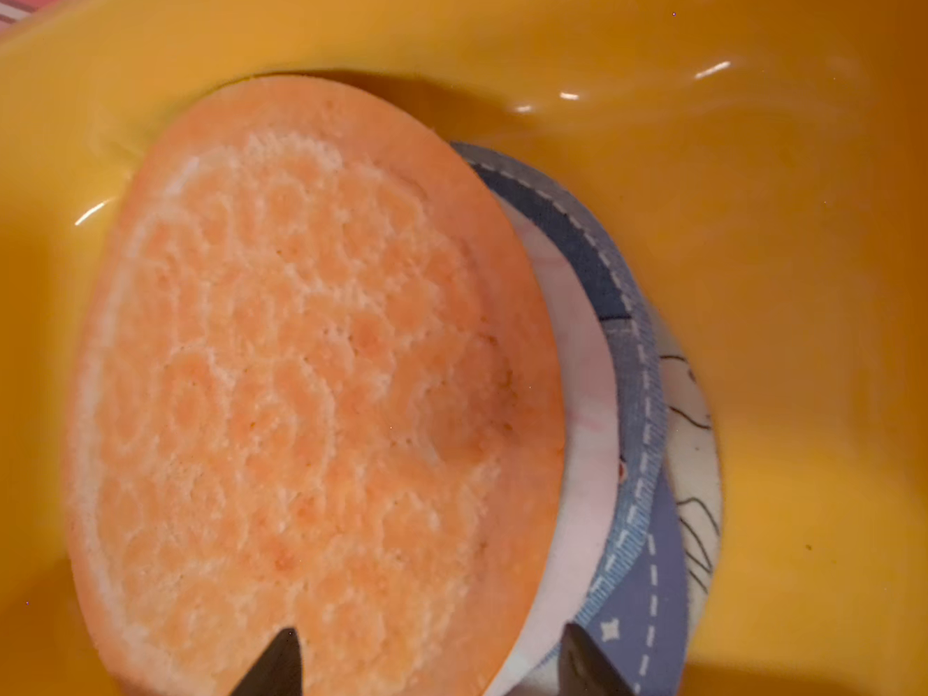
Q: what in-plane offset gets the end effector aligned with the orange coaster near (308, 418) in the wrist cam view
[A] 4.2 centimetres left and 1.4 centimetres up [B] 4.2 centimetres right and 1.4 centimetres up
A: [A]
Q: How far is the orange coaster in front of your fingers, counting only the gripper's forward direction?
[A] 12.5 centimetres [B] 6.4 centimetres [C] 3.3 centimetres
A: [B]
